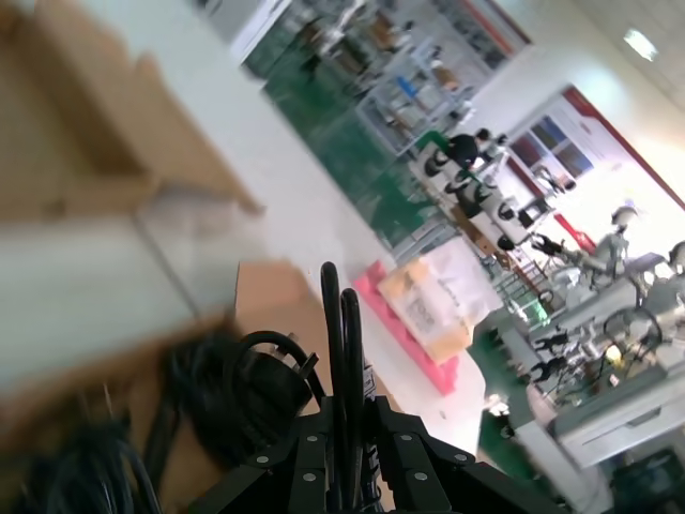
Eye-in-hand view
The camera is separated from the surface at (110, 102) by 16.8 inches.
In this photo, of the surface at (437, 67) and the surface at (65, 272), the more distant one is the surface at (437, 67).
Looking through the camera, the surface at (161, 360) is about 12.1 inches away.
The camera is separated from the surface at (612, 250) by 115.6 inches.
